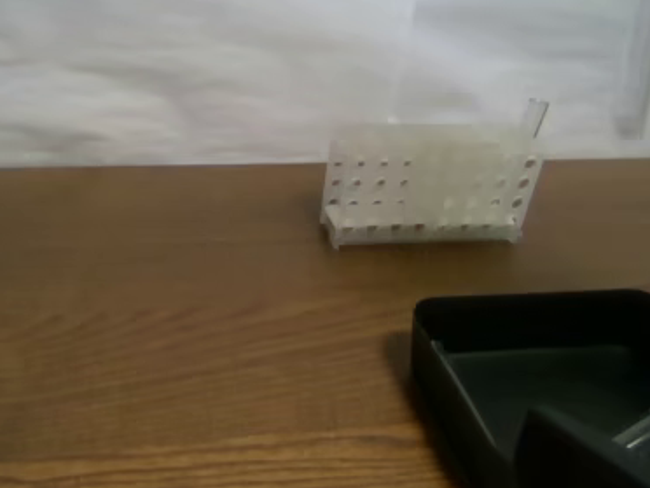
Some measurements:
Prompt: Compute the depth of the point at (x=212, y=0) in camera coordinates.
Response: Roughly 542 millimetres from the viewpoint.

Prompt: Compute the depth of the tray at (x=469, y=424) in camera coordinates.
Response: Roughly 309 millimetres from the viewpoint.

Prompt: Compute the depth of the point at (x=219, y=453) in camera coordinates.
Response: Roughly 302 millimetres from the viewpoint.

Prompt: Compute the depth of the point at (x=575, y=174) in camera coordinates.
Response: Roughly 725 millimetres from the viewpoint.

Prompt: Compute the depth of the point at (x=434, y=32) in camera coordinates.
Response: Roughly 627 millimetres from the viewpoint.

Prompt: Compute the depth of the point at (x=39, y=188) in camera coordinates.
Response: Roughly 535 millimetres from the viewpoint.

